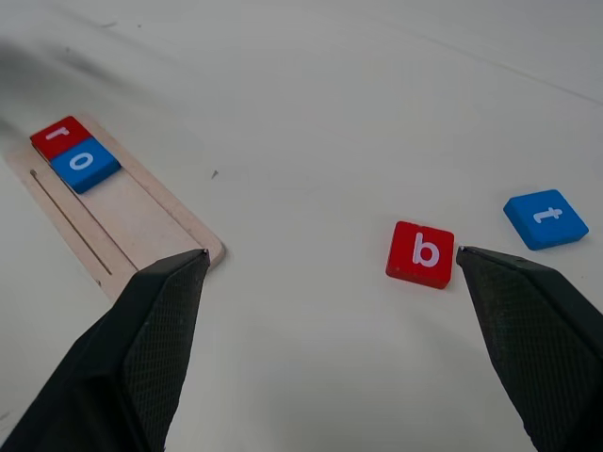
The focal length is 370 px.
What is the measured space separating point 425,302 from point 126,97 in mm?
255

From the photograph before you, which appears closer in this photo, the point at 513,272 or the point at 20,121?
the point at 513,272

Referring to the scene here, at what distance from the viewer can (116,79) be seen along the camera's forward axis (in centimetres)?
29.1

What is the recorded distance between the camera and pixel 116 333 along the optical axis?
0.203 feet

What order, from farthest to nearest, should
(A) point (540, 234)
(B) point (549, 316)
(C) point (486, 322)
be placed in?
(A) point (540, 234) → (C) point (486, 322) → (B) point (549, 316)

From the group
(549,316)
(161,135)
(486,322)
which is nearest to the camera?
(549,316)

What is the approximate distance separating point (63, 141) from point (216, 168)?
10.4 cm

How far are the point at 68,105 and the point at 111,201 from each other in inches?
4.20

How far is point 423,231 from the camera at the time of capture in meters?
0.197

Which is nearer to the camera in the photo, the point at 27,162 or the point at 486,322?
the point at 486,322

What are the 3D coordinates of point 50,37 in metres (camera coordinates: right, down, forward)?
(-0.223, -0.170, 0.330)

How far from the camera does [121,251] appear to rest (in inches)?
8.15

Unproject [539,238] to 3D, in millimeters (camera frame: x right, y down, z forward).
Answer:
(126, 7, 193)

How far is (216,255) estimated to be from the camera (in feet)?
0.670

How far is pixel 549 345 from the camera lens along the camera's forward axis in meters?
0.067

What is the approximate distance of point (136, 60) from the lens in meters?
0.305

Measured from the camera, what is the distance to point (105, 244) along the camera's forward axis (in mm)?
209

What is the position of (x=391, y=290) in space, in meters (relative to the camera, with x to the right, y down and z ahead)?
(0.049, 0.034, 0.195)

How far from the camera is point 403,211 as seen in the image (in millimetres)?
222

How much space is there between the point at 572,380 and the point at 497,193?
0.186 meters

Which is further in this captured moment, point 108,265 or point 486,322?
point 108,265

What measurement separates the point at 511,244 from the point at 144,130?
245 millimetres

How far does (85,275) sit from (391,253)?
166mm
